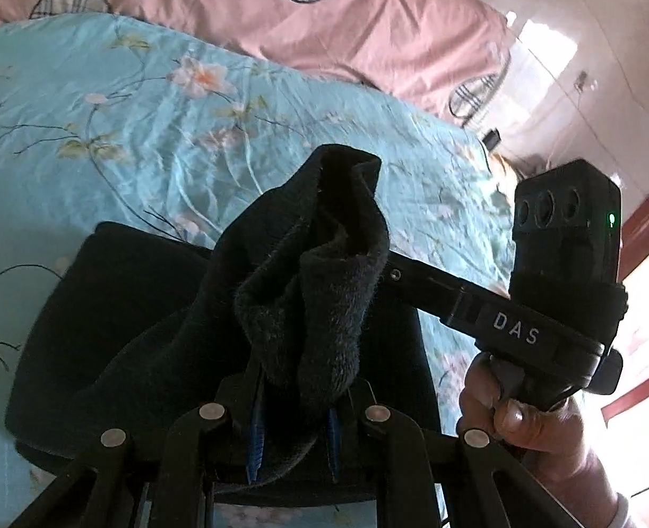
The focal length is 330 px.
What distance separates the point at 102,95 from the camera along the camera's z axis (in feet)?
1.026

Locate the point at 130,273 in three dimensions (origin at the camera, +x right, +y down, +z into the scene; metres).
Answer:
(-0.111, 0.005, 0.166)

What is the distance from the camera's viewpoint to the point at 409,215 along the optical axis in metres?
0.408

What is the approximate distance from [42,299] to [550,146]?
1787 mm

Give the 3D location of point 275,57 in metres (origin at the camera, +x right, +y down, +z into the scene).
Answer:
(-0.086, -0.401, 0.540)

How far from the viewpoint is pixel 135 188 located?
26.8cm

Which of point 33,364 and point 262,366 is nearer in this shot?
point 262,366

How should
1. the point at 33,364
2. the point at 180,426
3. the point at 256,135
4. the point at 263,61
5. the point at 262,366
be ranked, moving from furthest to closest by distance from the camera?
1. the point at 263,61
2. the point at 256,135
3. the point at 33,364
4. the point at 262,366
5. the point at 180,426

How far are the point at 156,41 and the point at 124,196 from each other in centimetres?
36.1

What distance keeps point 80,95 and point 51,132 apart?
86 mm

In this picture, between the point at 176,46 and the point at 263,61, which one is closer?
the point at 176,46

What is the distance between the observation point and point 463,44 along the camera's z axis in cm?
63.1

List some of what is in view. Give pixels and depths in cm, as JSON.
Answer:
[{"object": "bedsheet", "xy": [36, 132], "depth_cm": 23.5}, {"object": "black pants", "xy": [312, 291], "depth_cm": 8.4}]

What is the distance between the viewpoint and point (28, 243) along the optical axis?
182 millimetres

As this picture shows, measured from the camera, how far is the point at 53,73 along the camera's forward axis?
0.935 ft

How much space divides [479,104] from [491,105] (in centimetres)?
6.0

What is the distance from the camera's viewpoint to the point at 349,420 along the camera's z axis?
0.262ft

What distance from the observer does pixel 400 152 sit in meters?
0.514
